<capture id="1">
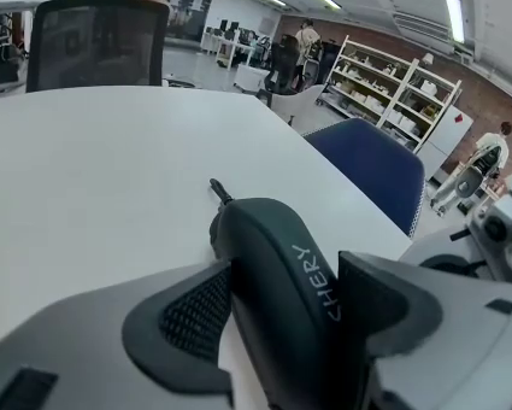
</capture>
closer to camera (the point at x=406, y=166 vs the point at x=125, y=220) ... the point at x=125, y=220
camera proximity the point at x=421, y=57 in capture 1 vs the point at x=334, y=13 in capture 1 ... the point at x=421, y=57 in capture 1
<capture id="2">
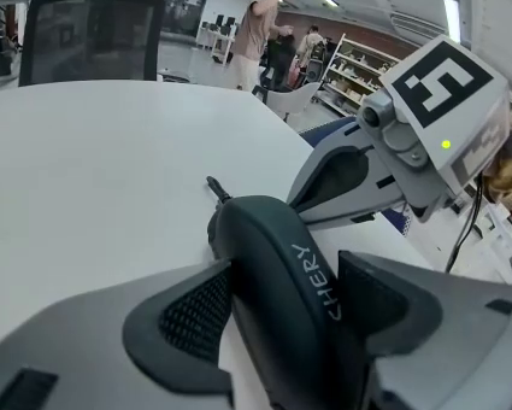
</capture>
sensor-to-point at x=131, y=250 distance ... 0.13 metres
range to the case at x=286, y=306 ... 0.10 metres
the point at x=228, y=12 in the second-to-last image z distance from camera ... 3.58 metres
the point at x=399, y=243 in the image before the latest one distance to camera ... 0.22 metres
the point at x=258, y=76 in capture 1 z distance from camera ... 2.75 metres
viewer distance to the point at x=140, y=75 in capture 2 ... 0.47 metres
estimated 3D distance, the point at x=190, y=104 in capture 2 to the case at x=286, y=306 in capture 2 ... 0.35 metres
